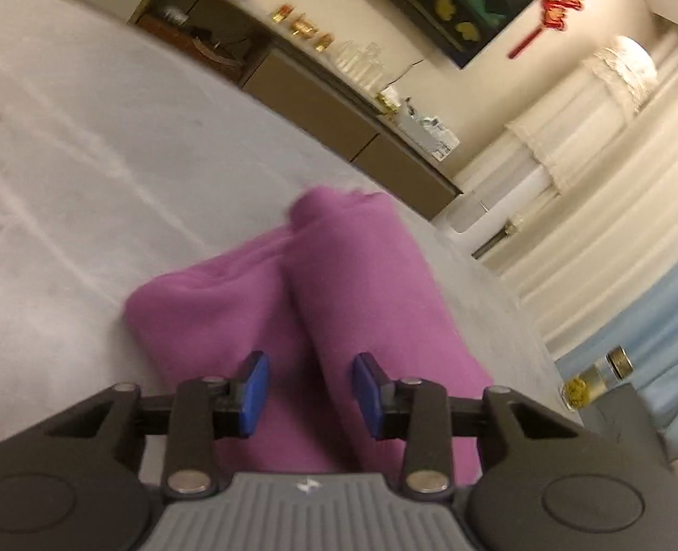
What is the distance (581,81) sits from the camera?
1.589 m

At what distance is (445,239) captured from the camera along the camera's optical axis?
703 millimetres

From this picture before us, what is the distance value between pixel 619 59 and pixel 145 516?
90.96 inches

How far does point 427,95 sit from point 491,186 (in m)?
0.568

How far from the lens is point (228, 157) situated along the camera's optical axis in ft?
1.095

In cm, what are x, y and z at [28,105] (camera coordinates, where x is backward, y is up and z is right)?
(-18.4, 11.1, -19.9)

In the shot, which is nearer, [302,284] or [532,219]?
[302,284]

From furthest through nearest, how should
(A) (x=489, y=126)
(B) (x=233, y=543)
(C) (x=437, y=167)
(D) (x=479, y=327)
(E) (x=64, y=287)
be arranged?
(A) (x=489, y=126), (C) (x=437, y=167), (D) (x=479, y=327), (E) (x=64, y=287), (B) (x=233, y=543)

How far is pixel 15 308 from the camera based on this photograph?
12.3 centimetres

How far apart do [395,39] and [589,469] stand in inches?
76.68

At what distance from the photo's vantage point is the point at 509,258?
2.078 metres

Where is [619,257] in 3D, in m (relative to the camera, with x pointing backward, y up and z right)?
(-1.601, 0.081, 1.368)

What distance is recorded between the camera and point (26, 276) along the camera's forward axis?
0.135m

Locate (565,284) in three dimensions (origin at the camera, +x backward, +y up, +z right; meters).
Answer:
(-1.795, -0.046, 1.143)

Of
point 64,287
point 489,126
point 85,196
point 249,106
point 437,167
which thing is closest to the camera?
point 64,287

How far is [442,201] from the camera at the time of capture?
1.932 meters

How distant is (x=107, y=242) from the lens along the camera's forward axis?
18.3cm

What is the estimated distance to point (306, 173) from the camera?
43.5 cm

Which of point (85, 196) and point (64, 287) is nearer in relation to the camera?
point (64, 287)

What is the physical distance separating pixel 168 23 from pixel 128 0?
0.200m

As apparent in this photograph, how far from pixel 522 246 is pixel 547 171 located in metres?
0.446

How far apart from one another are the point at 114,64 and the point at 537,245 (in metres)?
2.104

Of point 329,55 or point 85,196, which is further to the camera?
point 329,55
